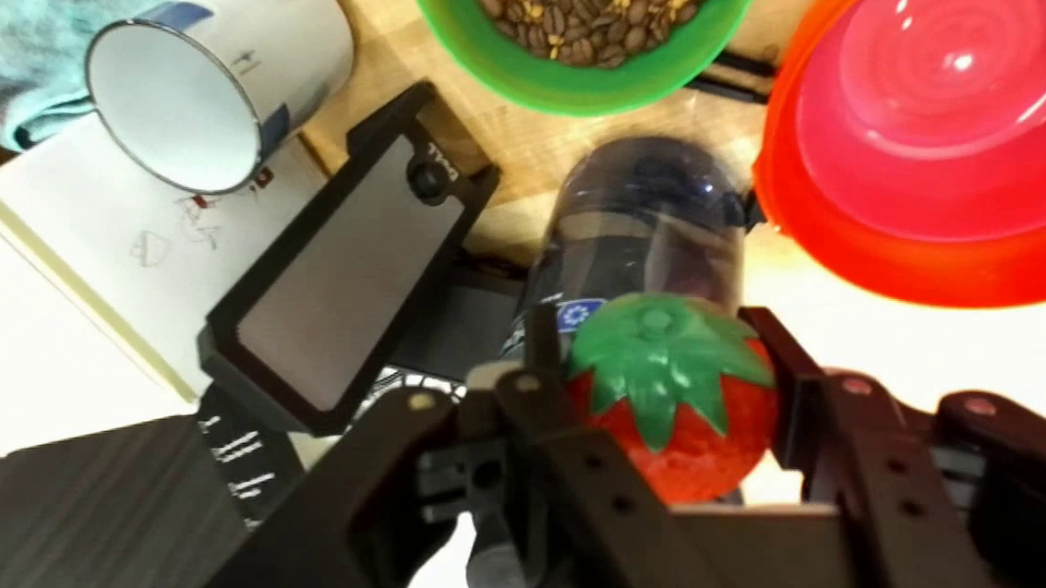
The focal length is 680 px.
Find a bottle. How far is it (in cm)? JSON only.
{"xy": [643, 243], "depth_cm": 25.3}
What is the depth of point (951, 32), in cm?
25.6
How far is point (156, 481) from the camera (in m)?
0.707
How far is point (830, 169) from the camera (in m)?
0.278
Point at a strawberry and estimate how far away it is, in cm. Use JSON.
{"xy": [675, 409], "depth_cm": 12.7}
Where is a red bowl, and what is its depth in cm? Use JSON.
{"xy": [944, 270], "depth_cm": 28.1}
